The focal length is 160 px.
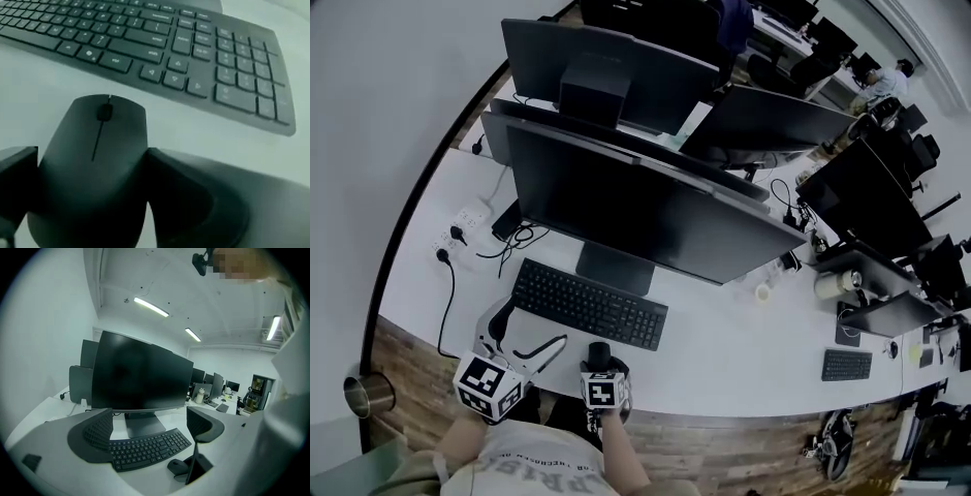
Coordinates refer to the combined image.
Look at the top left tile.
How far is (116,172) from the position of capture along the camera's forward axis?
0.099 m

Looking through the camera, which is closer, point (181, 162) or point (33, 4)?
point (181, 162)

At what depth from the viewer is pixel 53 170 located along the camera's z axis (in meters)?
0.091

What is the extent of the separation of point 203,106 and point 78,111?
0.096 m

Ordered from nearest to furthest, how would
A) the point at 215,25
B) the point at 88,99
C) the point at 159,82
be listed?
the point at 88,99 < the point at 159,82 < the point at 215,25

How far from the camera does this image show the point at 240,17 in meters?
0.218

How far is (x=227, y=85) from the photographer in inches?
5.79

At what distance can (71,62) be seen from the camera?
131 mm

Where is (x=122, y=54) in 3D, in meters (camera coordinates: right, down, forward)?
(-0.027, -0.062, 0.140)

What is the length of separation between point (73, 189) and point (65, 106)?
2.68 inches

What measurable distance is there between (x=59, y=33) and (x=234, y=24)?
0.206 metres

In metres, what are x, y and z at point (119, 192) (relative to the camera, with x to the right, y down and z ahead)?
(-0.018, 0.039, 0.095)

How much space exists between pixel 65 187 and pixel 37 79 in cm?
10.4

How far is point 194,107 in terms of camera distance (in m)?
0.141

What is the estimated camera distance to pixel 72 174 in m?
0.090

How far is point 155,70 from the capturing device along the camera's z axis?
13.8 centimetres

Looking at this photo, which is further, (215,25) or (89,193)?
(215,25)
